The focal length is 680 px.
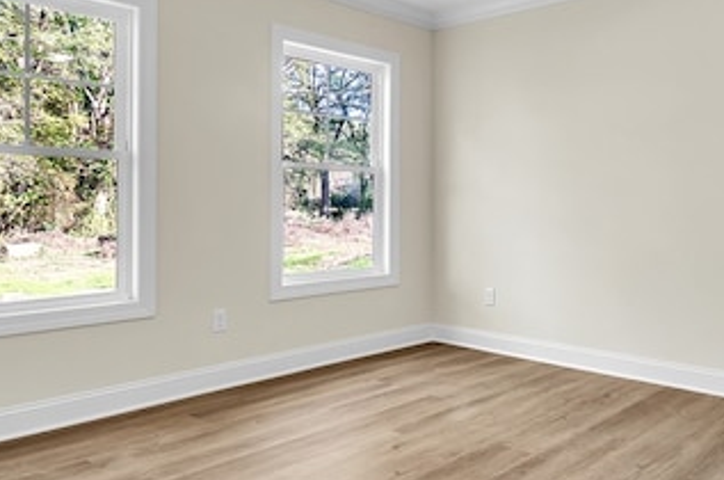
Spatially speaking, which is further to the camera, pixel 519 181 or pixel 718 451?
pixel 519 181

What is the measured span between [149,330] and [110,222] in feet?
2.05

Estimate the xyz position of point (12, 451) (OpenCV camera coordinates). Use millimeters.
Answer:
(-1506, 919, 3422)

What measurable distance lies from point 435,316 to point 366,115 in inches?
66.8

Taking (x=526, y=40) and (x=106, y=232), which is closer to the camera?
(x=106, y=232)

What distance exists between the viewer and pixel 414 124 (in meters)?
5.35

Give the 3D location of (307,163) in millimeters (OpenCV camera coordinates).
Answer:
(-346, -538, 4791)

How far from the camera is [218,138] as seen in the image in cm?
425

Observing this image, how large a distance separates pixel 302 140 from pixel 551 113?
68.4 inches

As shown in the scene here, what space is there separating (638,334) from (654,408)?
67 cm

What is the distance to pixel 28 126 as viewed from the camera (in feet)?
12.0

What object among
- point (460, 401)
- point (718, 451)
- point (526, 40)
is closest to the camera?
point (718, 451)

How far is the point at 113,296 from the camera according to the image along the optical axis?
4.00 metres

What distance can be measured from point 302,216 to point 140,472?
2097 millimetres

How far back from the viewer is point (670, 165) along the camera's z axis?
3.95 m

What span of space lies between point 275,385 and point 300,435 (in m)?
0.96

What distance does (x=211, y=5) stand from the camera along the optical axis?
4.17m

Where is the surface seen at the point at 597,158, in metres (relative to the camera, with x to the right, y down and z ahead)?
(1.57, -0.54, 4.33)

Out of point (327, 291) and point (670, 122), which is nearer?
point (670, 122)

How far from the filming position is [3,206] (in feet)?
11.9

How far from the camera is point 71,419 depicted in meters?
3.78

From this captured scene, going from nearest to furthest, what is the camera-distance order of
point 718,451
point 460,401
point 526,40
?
point 718,451
point 460,401
point 526,40

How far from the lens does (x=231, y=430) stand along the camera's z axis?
356 centimetres
